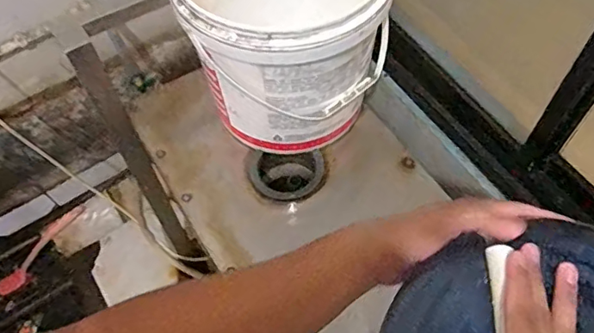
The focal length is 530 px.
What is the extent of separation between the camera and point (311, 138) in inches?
33.62

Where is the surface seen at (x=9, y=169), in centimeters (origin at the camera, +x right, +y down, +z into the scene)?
(-74.2, 0.1, 142.3)

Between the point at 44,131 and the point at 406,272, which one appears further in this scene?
the point at 44,131

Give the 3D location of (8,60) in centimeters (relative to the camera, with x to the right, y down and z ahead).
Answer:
(-63.8, -23.9, 119.6)

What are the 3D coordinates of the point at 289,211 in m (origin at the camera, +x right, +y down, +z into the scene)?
(-0.010, 0.072, 0.883)

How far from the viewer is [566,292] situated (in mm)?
365

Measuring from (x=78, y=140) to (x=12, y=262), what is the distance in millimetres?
448

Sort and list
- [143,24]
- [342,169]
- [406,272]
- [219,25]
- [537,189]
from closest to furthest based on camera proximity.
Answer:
[406,272] → [219,25] → [537,189] → [342,169] → [143,24]

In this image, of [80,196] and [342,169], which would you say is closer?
[342,169]

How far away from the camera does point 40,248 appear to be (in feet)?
5.399

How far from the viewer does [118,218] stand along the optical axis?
5.525 feet

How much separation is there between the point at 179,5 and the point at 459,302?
0.486 meters

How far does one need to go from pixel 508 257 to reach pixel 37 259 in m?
1.596

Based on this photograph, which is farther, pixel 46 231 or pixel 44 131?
pixel 46 231

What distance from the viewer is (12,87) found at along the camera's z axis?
1.259m

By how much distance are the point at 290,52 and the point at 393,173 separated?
32.1cm

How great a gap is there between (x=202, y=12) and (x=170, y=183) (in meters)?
0.326

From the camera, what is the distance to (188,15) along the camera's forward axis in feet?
2.173

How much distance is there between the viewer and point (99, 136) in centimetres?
151.0

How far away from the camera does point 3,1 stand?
1.222 meters

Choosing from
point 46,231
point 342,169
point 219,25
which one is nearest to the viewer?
point 219,25

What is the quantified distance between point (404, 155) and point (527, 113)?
21.7 centimetres

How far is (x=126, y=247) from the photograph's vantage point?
1523mm
